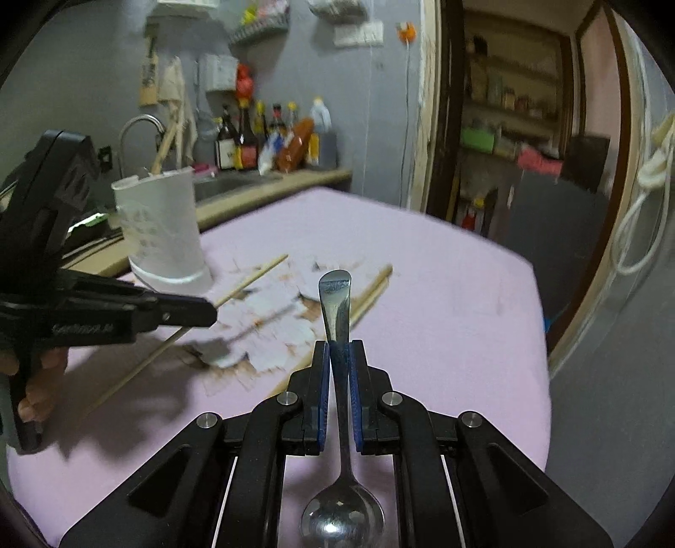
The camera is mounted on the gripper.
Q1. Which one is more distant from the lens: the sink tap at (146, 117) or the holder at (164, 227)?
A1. sink tap

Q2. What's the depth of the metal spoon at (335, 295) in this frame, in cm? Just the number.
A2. 13.8

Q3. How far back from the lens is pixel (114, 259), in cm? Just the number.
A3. 30.8

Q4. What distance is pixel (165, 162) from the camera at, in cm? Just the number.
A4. 72.0

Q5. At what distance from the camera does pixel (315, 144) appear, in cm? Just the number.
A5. 73.8

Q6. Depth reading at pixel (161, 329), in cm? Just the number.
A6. 19.9

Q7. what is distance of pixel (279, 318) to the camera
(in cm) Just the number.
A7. 22.7

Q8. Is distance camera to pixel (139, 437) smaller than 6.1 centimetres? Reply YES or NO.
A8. NO

